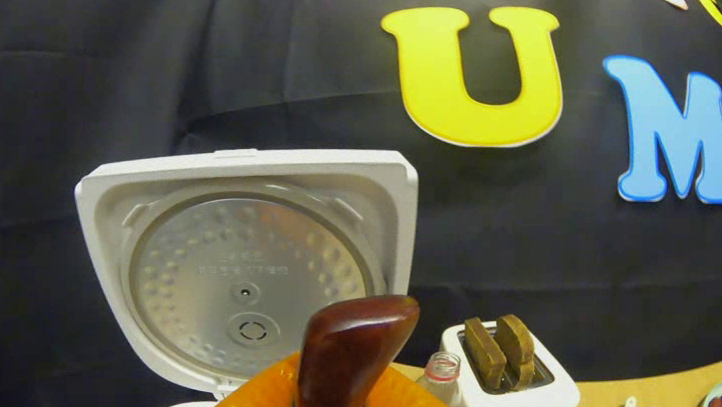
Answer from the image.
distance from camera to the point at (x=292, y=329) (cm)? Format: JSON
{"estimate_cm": 21.5}

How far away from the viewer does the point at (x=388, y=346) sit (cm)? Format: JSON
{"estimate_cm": 7.3}

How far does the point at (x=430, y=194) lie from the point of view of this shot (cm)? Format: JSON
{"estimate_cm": 54.0}

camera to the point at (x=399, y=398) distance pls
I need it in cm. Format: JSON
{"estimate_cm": 9.5}

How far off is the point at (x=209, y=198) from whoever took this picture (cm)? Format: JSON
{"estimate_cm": 18.0}

